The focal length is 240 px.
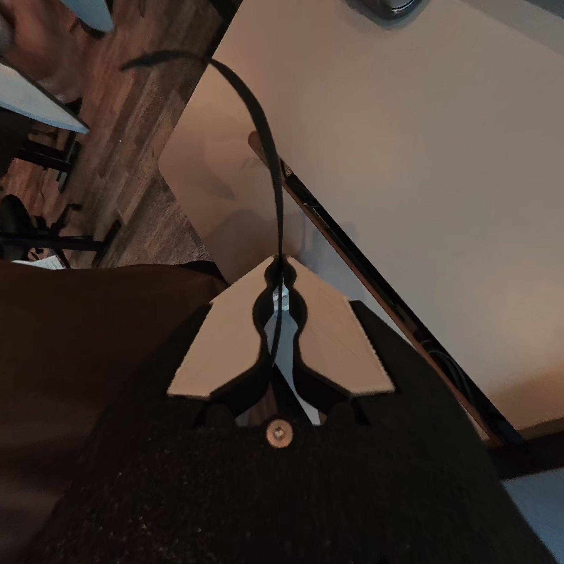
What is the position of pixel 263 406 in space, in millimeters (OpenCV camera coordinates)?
(-24, 161, 305)

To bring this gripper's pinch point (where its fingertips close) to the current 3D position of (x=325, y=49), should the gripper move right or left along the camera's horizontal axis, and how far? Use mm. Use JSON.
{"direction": "right", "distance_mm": 51}

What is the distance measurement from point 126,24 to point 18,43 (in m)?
2.631

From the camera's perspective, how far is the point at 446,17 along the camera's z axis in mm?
216

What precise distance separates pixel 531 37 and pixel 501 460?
341 mm

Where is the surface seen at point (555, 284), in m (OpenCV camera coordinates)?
(0.215, 0.002, 0.186)

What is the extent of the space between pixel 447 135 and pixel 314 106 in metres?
0.151

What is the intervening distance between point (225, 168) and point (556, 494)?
464mm

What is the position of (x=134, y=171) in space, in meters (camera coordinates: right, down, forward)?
(-1.113, -0.840, 1.792)

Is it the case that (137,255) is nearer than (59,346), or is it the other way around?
(59,346)

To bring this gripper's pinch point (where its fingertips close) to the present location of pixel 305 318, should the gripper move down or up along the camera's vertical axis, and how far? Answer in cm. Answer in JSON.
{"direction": "down", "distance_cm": 2.8}

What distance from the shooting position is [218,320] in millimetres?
87

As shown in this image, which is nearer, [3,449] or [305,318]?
[305,318]

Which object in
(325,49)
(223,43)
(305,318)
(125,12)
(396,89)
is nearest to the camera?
(305,318)

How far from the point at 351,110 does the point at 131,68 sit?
2.340 meters

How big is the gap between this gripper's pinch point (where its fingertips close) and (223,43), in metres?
0.403

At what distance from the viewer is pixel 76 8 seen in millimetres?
147

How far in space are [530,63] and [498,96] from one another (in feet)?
0.088

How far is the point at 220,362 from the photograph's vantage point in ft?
0.235

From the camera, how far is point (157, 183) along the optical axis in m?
1.664

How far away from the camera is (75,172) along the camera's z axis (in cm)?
228.3

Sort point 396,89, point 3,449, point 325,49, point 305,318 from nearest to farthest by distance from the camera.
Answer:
point 305,318 < point 3,449 < point 396,89 < point 325,49

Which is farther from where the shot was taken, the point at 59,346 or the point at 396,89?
the point at 396,89

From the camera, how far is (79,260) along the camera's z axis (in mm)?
2313

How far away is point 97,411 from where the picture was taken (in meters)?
0.185

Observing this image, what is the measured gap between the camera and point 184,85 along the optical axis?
4.907 feet

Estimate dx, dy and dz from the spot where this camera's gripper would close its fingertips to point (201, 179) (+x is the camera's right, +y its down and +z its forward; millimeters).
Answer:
(-130, -152, 231)
